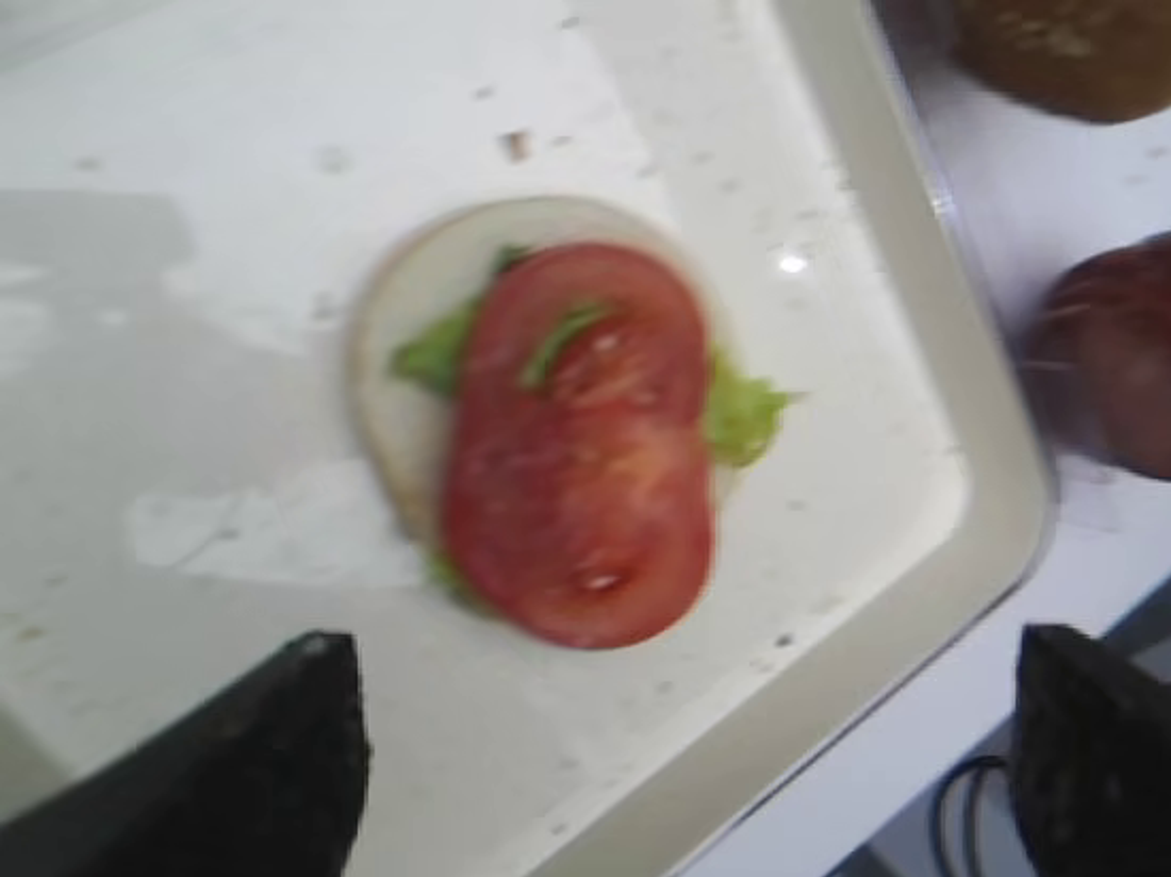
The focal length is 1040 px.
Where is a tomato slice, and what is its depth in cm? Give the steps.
Location: (575, 516)
Opposite edges: (576, 245), (576, 646)
Apparent size = 646 - 245 = 401 px
Physical size ≈ 8.7 cm
Depth = focal length × physical size / apparent size = 1040 × 8.7 / 401 = 22.6 cm
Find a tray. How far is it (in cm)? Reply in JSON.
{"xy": [216, 164], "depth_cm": 20.9}
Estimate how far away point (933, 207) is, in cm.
26.6
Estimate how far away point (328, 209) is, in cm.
22.0
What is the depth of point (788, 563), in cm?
29.0
